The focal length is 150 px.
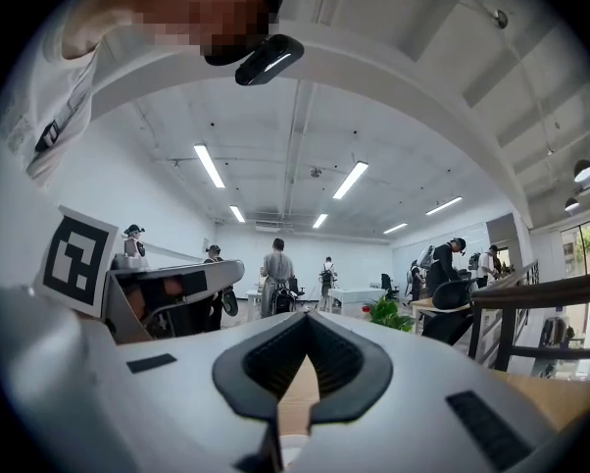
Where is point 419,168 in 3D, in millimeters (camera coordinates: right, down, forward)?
(3190, -1796, 2890)

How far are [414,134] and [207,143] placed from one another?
4177 millimetres

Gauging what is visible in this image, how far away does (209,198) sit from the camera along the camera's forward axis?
14.912 ft

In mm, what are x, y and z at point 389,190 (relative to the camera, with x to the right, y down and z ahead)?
(2958, -1460, 4042)

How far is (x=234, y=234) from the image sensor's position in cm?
586.0

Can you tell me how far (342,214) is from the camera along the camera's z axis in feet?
19.243

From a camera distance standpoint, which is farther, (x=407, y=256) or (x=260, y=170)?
(x=407, y=256)

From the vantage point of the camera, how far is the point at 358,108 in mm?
1907

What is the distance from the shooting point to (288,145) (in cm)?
254.6

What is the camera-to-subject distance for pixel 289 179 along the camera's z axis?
3.766m

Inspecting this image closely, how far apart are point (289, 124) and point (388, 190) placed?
3583 millimetres

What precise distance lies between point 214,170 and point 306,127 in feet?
5.900

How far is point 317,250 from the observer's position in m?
5.826

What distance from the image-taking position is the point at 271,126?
2261mm

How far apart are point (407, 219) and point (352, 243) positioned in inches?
105.93

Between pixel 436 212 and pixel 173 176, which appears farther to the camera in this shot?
pixel 436 212

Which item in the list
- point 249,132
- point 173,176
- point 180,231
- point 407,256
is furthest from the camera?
point 407,256

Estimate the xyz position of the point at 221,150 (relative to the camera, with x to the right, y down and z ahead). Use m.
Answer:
(-1.583, -1.807, 2.746)

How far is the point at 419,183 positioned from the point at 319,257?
4.357 meters

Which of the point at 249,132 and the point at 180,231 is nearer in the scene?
the point at 249,132

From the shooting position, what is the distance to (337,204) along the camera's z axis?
16.950ft

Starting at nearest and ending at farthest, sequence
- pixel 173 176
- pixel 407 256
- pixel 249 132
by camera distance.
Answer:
pixel 249 132 < pixel 173 176 < pixel 407 256

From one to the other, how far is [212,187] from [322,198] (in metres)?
3.479
